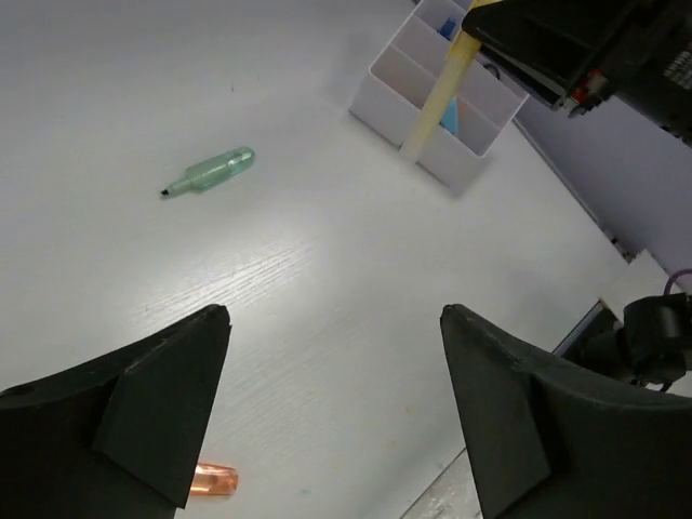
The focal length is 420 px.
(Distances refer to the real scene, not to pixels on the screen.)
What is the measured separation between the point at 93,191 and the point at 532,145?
26.49 inches

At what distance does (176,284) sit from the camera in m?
0.399

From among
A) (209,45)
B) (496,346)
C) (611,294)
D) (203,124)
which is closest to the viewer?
(496,346)

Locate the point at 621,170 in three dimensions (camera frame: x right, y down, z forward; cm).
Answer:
(45.5, -15.9, 70.1)

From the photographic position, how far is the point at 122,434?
0.276 ft

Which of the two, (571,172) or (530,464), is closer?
(530,464)

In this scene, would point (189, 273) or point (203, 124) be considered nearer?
point (189, 273)

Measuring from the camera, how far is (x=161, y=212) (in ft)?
1.388

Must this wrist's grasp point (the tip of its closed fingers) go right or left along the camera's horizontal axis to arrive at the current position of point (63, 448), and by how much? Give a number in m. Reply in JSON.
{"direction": "left", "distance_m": 0.040}

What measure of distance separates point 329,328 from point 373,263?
10.1cm

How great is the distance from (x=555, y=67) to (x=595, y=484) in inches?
9.58

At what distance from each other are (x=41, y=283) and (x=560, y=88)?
415 millimetres

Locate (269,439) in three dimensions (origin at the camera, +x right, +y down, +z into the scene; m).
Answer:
(-0.070, 0.155, 0.374)

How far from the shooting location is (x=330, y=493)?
1.227 ft

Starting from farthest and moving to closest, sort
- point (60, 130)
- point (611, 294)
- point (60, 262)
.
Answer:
point (611, 294) → point (60, 130) → point (60, 262)

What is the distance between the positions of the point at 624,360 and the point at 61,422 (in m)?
0.571

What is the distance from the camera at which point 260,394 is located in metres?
0.387

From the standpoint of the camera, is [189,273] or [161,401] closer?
[161,401]

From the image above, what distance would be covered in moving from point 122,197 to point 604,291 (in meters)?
0.666

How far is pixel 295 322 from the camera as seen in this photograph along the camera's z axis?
0.430 meters

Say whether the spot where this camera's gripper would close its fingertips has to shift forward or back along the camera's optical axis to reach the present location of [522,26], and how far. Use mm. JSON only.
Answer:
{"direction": "forward", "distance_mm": 95}

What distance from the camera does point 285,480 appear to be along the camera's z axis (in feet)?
1.196

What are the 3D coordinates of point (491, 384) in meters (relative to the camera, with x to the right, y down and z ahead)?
(0.034, 0.028, 0.100)

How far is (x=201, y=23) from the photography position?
55.2cm

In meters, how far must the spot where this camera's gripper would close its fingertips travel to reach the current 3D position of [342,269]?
0.328

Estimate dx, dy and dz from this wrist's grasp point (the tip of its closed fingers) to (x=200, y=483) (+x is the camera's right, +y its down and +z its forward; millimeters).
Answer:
(-111, 156, 181)

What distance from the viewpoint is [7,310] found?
1.108 ft
